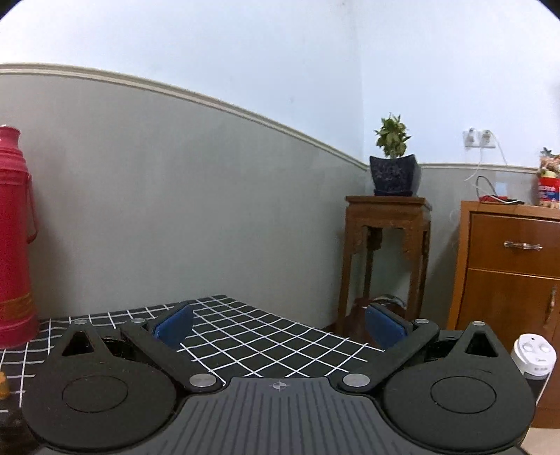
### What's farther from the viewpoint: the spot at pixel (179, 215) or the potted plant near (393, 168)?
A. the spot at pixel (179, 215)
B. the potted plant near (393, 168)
B.

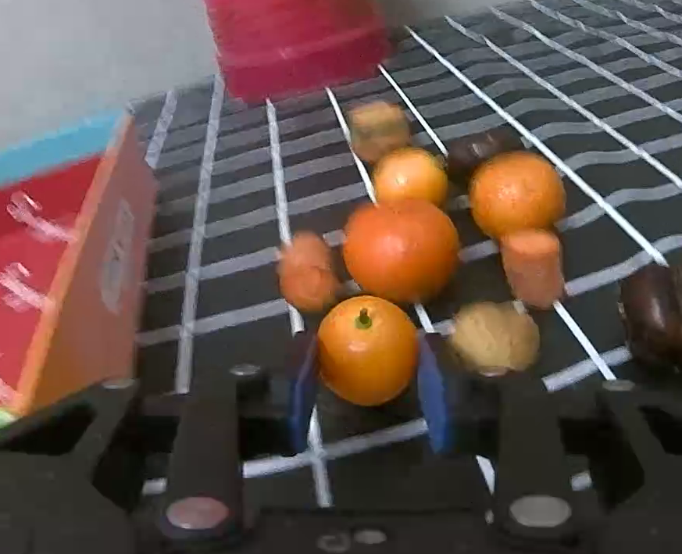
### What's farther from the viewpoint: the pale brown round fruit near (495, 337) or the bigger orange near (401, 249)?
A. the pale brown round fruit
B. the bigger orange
B.

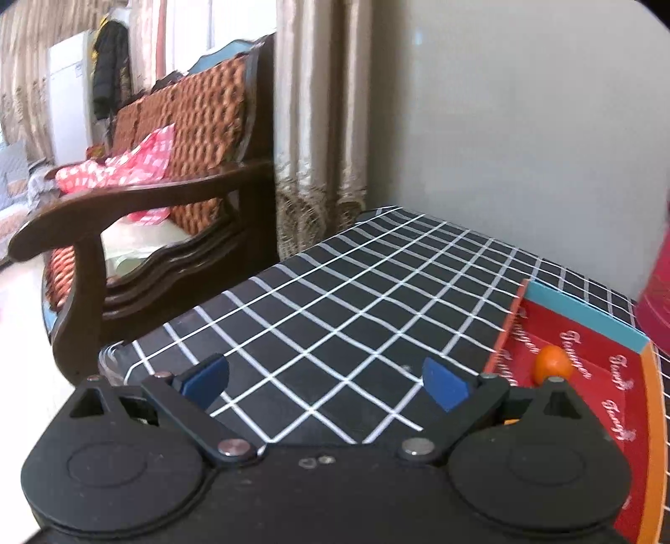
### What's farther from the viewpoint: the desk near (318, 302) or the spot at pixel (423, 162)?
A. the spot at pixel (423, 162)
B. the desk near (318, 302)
A.

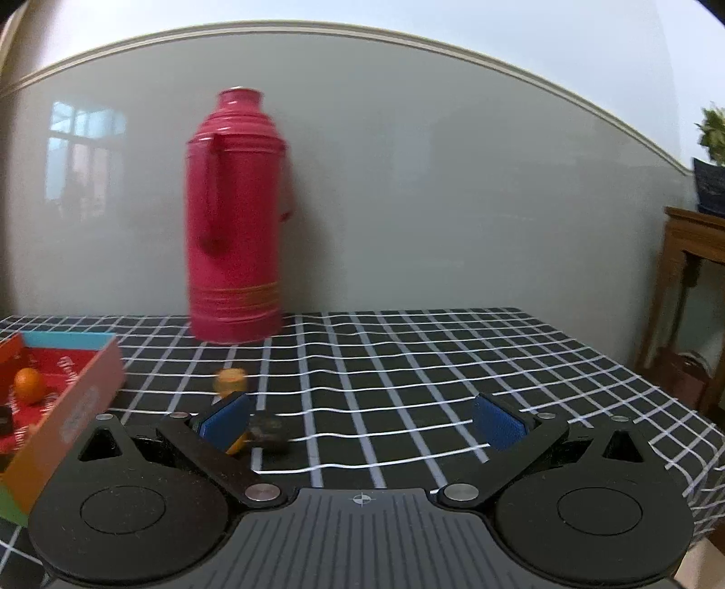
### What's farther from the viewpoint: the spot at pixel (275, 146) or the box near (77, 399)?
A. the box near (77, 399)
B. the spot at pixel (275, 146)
B.

